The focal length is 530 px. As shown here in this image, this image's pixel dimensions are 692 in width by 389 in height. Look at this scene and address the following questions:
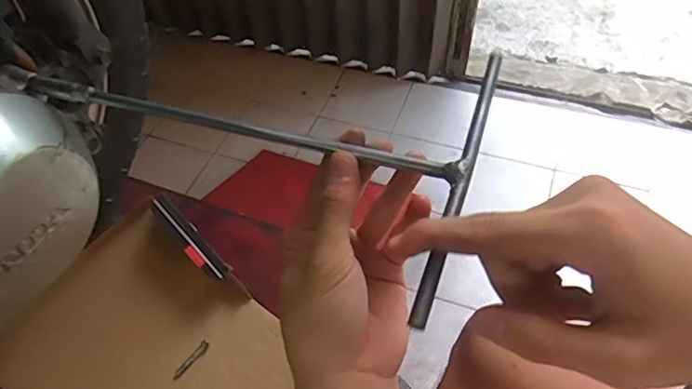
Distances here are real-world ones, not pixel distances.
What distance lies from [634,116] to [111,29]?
1247mm

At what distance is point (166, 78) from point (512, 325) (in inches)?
55.36

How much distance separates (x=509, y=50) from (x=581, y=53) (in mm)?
197

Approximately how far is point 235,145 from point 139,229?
742 mm

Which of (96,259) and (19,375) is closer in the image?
(19,375)

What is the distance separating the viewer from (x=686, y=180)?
4.074ft

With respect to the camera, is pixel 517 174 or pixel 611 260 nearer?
pixel 611 260

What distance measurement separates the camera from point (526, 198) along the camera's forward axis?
3.797 feet

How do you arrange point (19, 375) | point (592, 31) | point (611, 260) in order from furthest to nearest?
point (592, 31) → point (19, 375) → point (611, 260)

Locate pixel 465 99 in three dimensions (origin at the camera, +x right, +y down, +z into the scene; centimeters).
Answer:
(30.6, -24.4, 136.7)

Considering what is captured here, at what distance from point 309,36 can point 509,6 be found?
0.639 metres

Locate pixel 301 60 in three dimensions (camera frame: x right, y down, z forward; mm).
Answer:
(-122, -370, 1472)

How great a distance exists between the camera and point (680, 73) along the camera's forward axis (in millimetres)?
1448

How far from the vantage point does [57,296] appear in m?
0.523

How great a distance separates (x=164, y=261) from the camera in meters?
0.560

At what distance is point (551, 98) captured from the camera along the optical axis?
1372 millimetres

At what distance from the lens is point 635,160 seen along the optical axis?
1303mm

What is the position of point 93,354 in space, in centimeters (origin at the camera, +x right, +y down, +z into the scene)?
(-24.3, 15.4, 51.5)

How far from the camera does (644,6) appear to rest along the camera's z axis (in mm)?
1613

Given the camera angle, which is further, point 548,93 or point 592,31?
point 592,31

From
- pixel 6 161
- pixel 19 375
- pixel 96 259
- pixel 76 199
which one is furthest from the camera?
pixel 96 259

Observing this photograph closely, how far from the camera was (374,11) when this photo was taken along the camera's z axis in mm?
1312

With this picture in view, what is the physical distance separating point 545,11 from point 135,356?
151.9 cm
